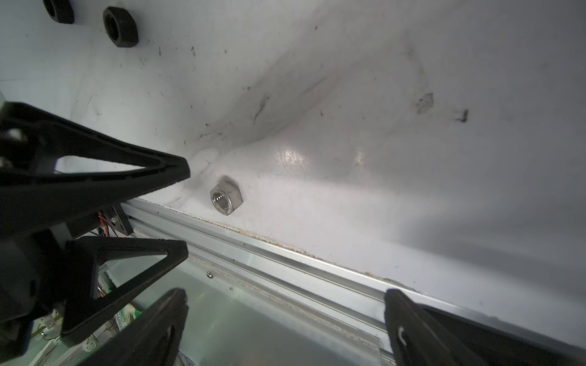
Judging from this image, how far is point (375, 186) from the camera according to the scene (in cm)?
11.1

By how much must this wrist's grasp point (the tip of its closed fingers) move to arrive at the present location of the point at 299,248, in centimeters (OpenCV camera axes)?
(1.0, -0.3, 6.4)

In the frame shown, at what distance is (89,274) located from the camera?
124 millimetres

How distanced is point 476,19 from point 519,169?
2.13 inches

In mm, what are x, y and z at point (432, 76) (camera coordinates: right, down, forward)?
(58, -40, 81)

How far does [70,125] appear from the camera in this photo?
10.5 centimetres

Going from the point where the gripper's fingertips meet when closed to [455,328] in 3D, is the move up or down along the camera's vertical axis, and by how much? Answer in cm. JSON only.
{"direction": "down", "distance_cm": 2.1}

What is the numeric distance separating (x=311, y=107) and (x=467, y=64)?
0.064 meters

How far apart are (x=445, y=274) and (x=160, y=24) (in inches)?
9.01

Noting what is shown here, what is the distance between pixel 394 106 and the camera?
9.2 cm

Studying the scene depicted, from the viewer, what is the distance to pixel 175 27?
5.34 inches

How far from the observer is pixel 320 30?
0.309 ft

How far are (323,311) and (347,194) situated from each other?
4.41 inches

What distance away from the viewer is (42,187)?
0.082 meters

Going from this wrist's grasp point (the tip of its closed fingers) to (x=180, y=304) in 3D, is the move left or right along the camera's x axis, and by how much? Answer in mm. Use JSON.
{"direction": "left", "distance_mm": 48}

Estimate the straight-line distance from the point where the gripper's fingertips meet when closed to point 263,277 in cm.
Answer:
11.7

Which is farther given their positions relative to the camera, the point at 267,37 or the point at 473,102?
the point at 267,37

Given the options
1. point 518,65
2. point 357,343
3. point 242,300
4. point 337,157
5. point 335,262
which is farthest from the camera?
point 242,300

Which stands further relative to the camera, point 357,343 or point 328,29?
point 357,343

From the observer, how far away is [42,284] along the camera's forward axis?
0.113 meters

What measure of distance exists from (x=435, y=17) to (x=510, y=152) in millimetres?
55

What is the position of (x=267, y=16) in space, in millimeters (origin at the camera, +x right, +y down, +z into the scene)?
(-9, -79, 103)

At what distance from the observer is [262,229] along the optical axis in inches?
6.89

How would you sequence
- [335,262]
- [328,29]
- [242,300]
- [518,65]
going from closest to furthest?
[518,65], [328,29], [335,262], [242,300]

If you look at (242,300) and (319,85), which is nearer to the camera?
(319,85)

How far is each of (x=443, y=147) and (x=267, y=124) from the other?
0.304 ft

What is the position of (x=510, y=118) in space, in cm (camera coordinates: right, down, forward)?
(8.2, -2.2, 7.5)
